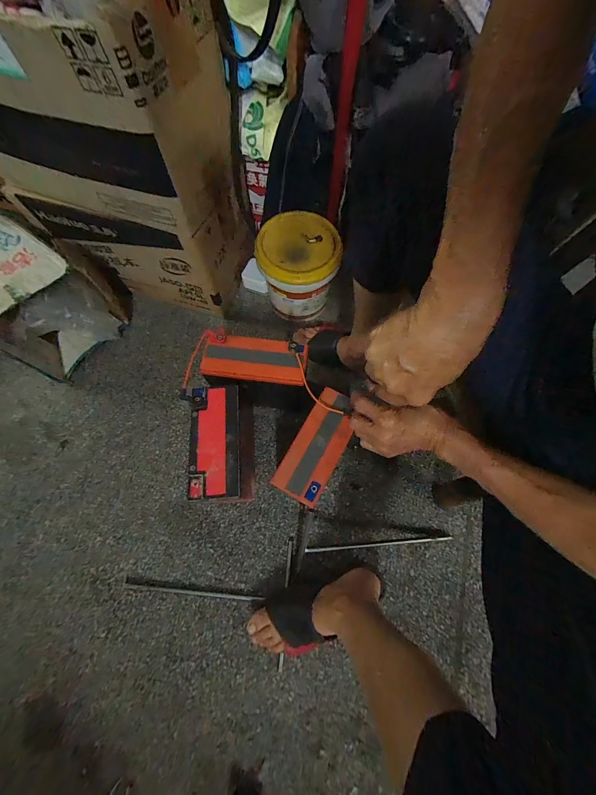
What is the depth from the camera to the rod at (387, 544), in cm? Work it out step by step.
Edge pixels: (304, 551), (452, 537)
True size parallel to the image plane ≈ 26.6 cm
Size in the image = √((452 - 304)² + (551 - 537)²) = 149 px
Focal length ≈ 290 px
Depth = focal length × true size / size in the image = 290 × 26.6 / 149 = 51.8 cm
